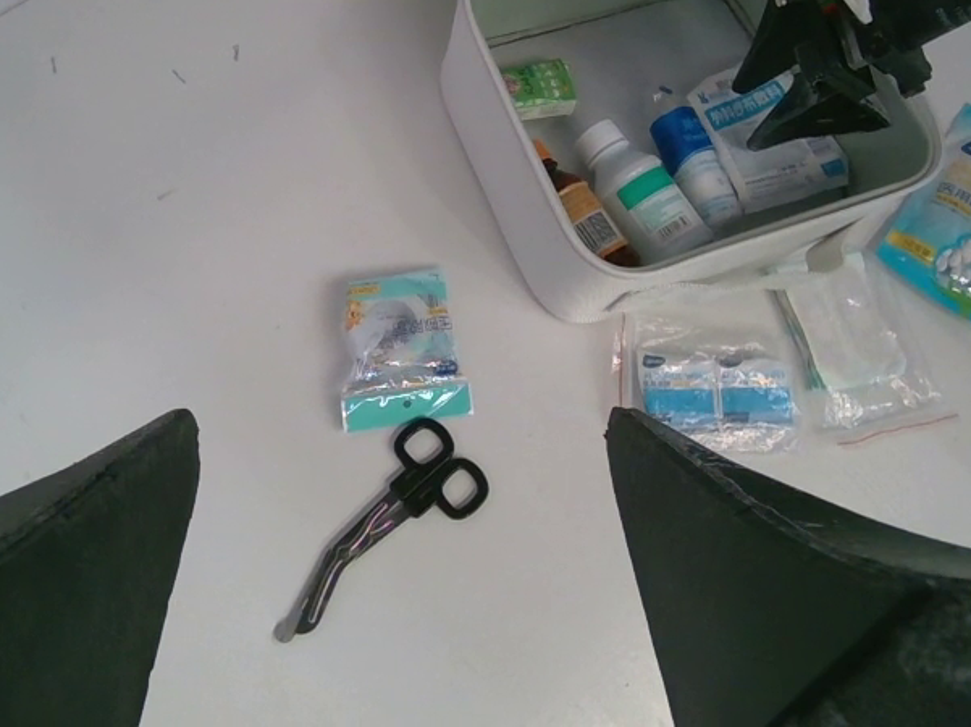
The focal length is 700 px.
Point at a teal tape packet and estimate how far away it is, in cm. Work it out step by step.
Pixel: (404, 386)
Edges: (385, 277), (409, 421)
Apparent size = √((409 − 385)² + (421 − 277)²) = 146 px
Physical size ≈ 8.7 cm
Distance from the camera = focal length × physical size ÷ apparent size = 700 × 8.7 ÷ 146 = 41.7 cm
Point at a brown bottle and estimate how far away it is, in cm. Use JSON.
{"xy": [595, 226], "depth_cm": 40.9}
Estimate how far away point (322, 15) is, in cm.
49.1
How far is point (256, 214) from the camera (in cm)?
44.2
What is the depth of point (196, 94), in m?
0.46
